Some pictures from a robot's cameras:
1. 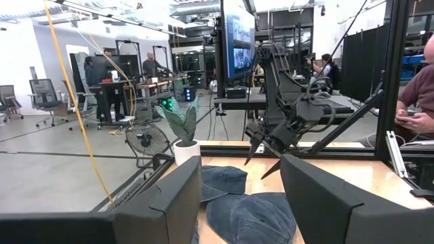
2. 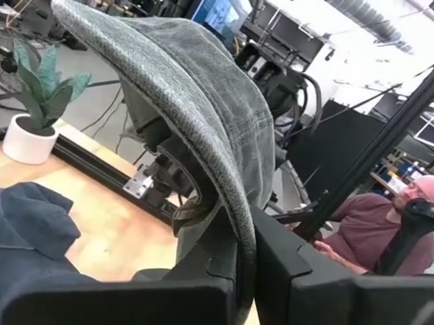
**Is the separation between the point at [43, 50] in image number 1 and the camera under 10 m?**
Yes.

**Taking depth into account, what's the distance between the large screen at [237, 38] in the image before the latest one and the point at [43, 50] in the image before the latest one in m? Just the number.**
5.94

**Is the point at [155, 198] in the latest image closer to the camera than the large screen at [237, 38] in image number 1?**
Yes.

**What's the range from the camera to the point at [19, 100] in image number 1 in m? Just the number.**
5.26

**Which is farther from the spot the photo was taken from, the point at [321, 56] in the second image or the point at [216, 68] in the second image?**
point at [321, 56] in the second image

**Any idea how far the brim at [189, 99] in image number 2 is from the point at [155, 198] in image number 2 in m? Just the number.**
0.70

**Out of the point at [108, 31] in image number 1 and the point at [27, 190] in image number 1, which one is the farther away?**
point at [108, 31] in image number 1

